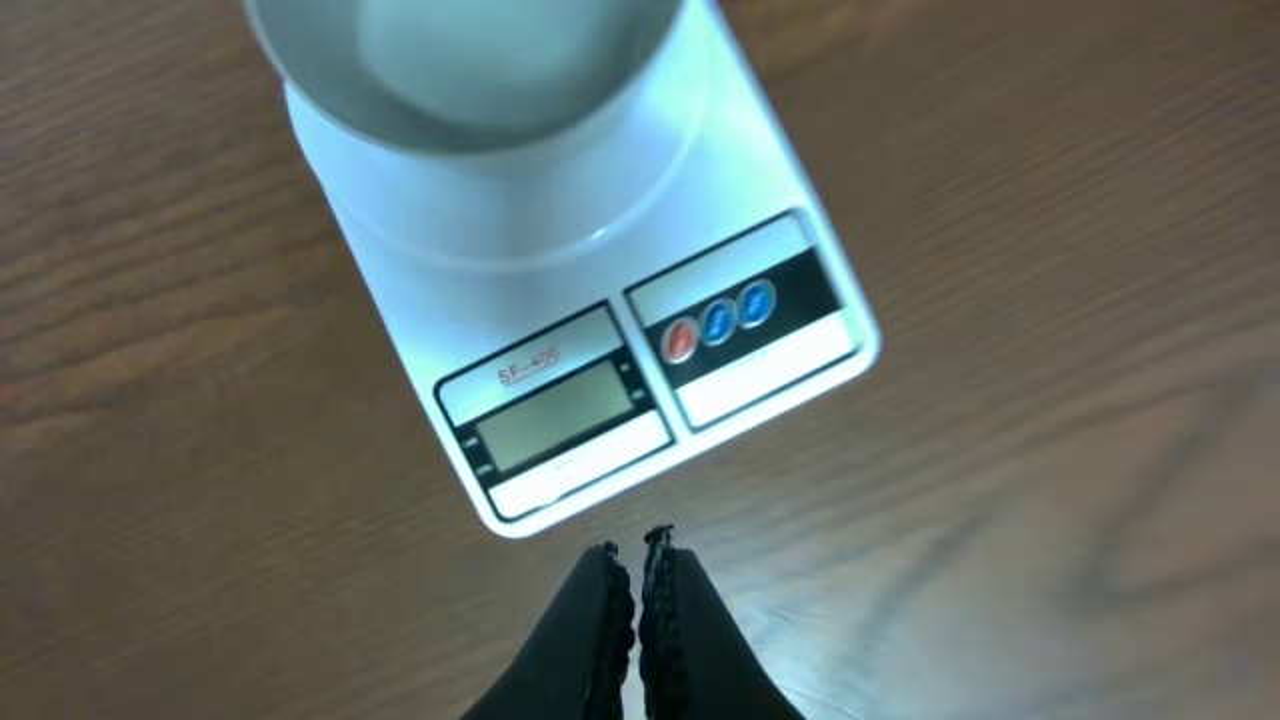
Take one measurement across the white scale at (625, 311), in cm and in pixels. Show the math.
Real span ≈ 15.2 cm
Edge pixels: (386, 324), (785, 138)
Span in pixels = sqrt((785 - 386)^2 + (324 - 138)^2) = 440 px
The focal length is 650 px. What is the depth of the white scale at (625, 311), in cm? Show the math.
Distance from the camera = focal length * real span / span in pixels = 650 * 15.2 / 440 = 22.5 cm
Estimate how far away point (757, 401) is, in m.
0.226
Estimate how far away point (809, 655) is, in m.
0.235
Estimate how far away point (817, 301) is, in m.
0.225
